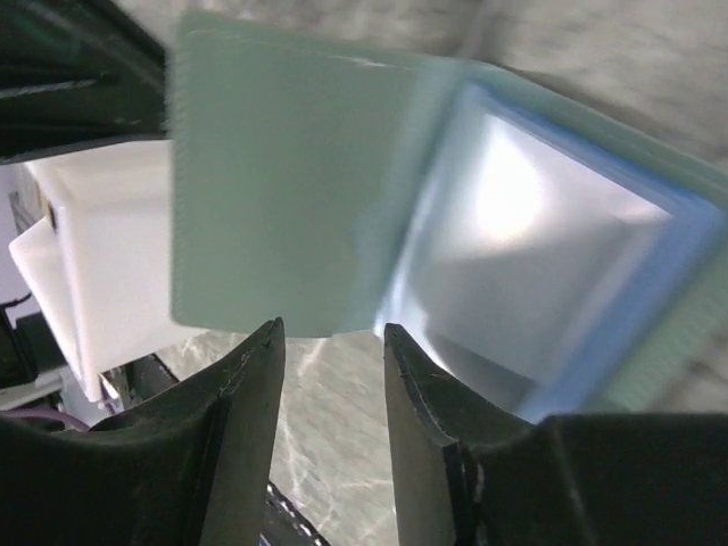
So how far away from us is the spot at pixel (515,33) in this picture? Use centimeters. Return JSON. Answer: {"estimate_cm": 12.7}
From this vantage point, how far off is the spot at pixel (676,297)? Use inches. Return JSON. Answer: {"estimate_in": 4.6}
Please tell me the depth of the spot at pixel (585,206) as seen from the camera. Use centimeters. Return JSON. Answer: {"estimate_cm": 12.1}
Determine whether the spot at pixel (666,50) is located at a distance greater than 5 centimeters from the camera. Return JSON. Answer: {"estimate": true}
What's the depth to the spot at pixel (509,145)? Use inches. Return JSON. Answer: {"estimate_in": 5.2}
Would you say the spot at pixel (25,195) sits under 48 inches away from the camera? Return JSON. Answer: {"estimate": true}
